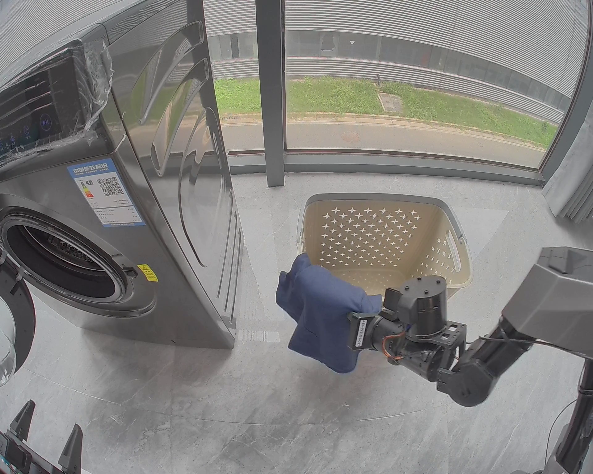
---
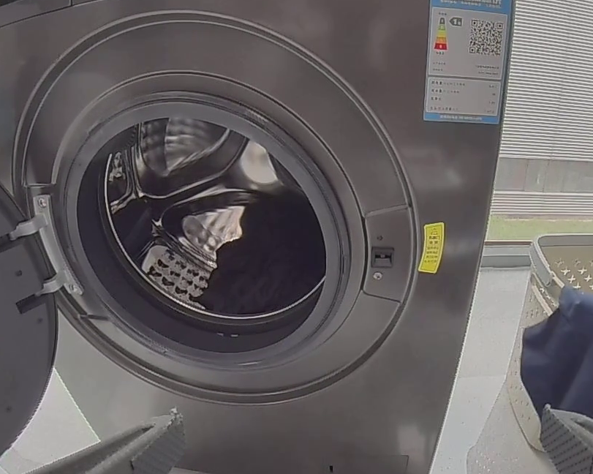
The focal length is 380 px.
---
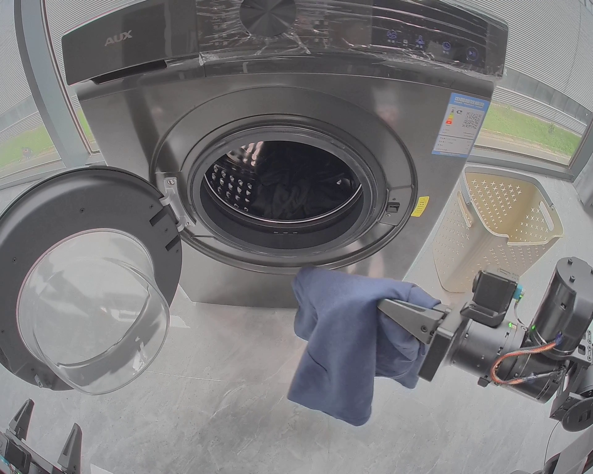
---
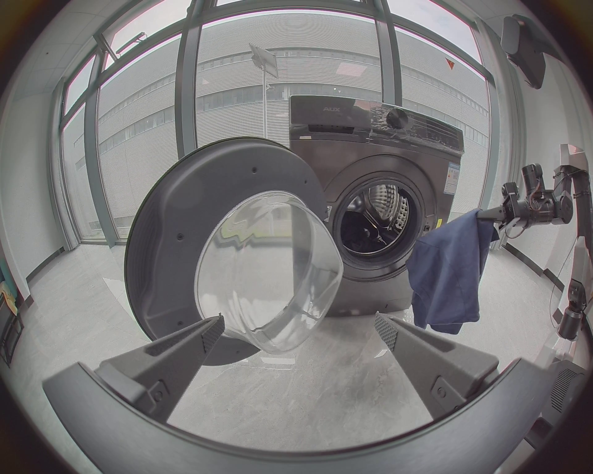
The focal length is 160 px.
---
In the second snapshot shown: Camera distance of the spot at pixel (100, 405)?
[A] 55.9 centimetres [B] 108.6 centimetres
A
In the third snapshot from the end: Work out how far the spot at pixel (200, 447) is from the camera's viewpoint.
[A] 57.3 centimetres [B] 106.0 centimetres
A
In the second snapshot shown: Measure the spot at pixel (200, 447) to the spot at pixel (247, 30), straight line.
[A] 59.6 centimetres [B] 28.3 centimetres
A
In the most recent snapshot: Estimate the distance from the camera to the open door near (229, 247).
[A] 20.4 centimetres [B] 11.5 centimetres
A
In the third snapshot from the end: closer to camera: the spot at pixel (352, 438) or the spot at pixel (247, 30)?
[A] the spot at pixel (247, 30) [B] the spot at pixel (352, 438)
A
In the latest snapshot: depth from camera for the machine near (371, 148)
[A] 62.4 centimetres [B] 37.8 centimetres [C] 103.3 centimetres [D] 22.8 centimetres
B
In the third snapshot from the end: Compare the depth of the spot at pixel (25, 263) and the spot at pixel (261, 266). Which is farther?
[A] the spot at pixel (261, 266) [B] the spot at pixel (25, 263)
A
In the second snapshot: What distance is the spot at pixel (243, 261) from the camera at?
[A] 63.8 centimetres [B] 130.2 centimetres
A
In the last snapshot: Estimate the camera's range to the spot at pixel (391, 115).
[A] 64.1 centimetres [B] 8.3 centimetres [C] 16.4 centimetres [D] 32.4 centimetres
D
